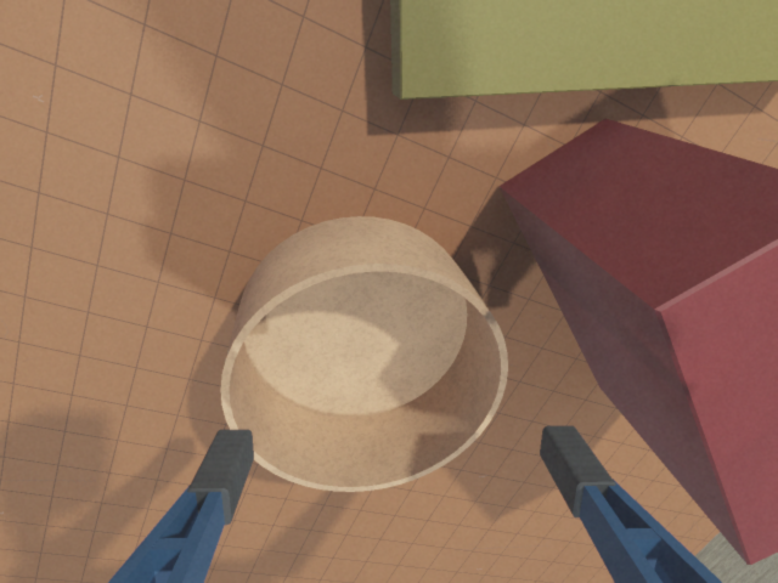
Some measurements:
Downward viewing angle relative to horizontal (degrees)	60
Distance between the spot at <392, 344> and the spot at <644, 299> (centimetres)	12
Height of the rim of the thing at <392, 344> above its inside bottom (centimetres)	4
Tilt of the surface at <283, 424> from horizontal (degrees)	89
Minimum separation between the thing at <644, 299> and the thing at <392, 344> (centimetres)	3
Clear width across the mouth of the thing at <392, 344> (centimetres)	10
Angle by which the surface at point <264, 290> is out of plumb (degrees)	1
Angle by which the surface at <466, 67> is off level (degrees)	0
